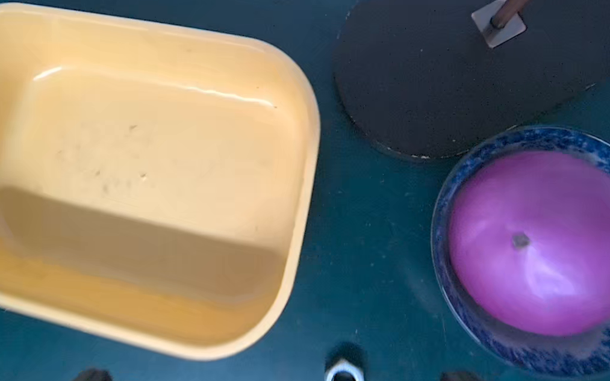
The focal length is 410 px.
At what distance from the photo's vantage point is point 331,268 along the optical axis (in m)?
0.279

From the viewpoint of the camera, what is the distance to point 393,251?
279mm

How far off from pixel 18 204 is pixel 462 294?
0.972ft

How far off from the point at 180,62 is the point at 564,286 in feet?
0.794

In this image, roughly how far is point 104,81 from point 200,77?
0.080m

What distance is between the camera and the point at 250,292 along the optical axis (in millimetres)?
269

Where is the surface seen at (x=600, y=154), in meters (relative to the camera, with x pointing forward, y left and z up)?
(0.221, -0.148, 0.018)

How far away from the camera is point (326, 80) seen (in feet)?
0.958

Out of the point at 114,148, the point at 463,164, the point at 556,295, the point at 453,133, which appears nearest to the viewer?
the point at 556,295

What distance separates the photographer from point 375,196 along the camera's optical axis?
28.3 centimetres

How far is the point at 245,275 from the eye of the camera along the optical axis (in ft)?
0.894

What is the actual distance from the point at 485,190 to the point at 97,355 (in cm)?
26.7

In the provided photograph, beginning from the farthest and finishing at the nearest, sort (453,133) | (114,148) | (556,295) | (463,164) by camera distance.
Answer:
(114,148), (453,133), (463,164), (556,295)

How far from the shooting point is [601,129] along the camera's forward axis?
281 millimetres

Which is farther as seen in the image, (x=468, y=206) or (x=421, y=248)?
(x=421, y=248)

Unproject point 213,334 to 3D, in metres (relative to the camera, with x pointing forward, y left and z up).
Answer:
(0.226, 0.051, -0.074)

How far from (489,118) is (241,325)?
0.193 metres

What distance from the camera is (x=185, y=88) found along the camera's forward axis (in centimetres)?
29.1

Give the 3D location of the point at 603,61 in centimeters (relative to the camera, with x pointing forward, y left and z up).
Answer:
(26.9, -18.4, 7.6)

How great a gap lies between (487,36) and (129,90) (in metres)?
0.252

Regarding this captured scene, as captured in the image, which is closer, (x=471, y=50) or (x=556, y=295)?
(x=556, y=295)

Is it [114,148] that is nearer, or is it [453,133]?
[453,133]

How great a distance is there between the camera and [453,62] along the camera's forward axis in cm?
26.8
